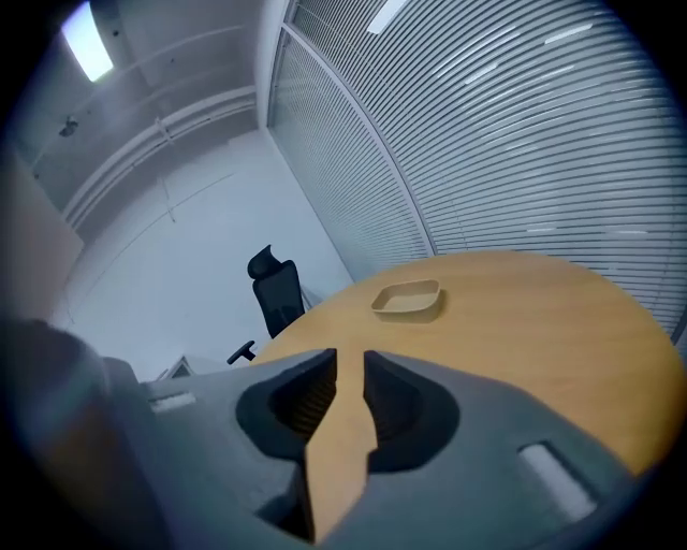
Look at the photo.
which one is more distant the surface at (194, 283) or the surface at (342, 173)
Tell me briefly.

The surface at (194, 283) is deeper.

depth from camera for the surface at (256, 140)
Answer in feet. Tell me briefly.

About 5 feet from the camera.

Quick one: the surface at (320, 158) nearer the lens than the surface at (303, 241)?

Yes.

Depth of the surface at (237, 201) from the viewer (feet)? Tell me briefly.

It's 5 feet away.

